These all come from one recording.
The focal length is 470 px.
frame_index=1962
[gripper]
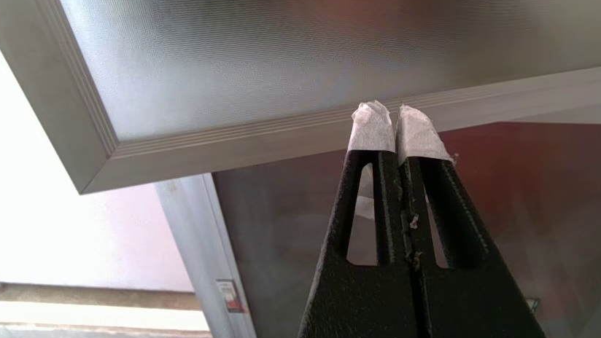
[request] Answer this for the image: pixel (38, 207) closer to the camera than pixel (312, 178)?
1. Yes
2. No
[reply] 2
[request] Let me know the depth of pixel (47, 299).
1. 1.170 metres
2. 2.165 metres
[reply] 1
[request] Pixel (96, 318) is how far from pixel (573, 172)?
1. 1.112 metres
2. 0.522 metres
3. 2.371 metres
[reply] 1
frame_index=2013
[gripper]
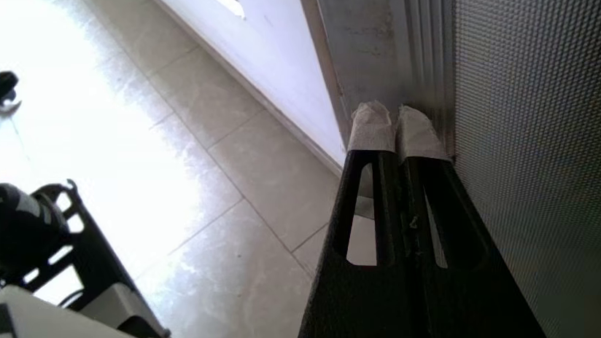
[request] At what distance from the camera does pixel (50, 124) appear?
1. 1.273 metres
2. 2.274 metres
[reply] 2
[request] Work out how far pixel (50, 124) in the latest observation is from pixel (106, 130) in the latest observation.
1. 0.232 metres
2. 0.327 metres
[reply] 2
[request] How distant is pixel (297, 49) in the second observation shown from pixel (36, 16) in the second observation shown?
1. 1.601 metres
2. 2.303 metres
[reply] 2
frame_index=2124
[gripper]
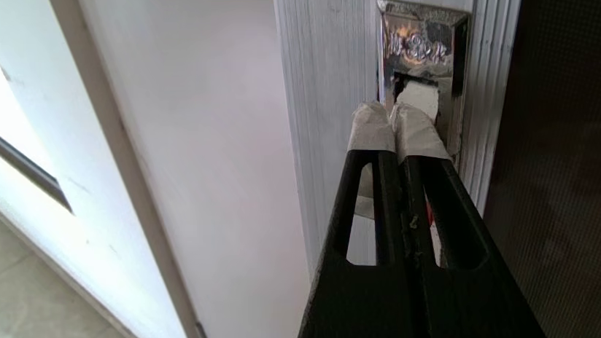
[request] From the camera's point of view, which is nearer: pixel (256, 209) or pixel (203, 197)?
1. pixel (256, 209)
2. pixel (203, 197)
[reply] 1
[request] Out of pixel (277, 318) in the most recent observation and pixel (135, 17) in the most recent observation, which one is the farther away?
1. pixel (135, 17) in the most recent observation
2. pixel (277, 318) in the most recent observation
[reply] 2
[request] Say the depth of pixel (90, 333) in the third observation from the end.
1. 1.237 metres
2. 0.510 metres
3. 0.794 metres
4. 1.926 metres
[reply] 1
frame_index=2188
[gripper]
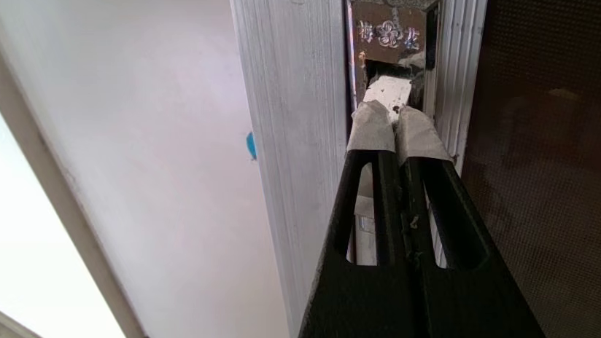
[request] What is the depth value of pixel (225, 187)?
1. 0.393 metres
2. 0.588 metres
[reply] 2
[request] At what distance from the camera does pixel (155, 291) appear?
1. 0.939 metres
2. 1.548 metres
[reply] 1
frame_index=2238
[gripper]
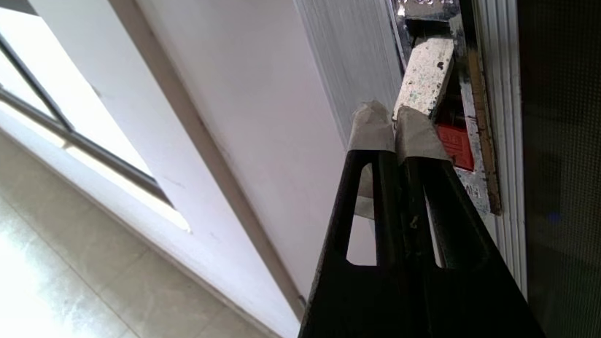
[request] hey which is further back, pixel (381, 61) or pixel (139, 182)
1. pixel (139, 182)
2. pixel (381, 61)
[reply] 1
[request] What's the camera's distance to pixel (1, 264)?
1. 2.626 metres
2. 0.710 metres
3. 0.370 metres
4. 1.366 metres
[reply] 1
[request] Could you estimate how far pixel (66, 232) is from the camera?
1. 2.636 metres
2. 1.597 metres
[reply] 1
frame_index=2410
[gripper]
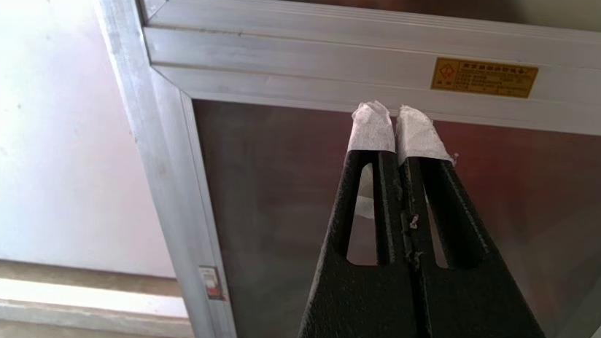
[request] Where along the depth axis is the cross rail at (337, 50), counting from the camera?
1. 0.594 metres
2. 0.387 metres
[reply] 2
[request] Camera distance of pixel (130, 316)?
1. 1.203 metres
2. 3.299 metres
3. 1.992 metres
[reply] 1
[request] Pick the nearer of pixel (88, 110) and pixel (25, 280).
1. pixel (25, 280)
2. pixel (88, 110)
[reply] 2
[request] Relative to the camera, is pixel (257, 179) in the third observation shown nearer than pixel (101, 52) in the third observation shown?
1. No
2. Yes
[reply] 2
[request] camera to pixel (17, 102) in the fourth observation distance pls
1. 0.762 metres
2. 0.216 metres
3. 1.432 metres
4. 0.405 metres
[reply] 1
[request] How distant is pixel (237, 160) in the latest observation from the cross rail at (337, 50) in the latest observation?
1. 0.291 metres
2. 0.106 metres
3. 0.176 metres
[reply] 3
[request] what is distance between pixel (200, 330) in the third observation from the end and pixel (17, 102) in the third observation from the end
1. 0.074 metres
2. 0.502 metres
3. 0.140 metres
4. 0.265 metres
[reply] 2
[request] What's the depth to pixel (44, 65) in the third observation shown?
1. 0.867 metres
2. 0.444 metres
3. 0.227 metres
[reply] 1
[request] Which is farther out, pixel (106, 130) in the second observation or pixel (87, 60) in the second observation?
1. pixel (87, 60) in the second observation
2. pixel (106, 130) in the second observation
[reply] 1
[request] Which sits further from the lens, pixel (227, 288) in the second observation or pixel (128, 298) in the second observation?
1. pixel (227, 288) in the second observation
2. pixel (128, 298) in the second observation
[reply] 1
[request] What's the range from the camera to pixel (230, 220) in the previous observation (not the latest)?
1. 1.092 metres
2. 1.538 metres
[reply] 1
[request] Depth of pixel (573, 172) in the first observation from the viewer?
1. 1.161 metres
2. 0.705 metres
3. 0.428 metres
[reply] 3
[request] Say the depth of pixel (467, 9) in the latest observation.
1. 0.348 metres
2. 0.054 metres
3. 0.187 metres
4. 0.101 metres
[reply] 1
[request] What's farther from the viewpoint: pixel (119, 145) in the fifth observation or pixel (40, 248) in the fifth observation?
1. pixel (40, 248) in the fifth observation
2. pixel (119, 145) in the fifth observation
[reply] 1
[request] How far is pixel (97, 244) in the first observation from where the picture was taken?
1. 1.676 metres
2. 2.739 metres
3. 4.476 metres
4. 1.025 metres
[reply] 4
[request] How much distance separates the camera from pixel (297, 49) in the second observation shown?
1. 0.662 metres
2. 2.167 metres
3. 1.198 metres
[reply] 3
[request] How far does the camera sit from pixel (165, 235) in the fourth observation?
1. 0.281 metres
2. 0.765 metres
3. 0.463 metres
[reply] 2
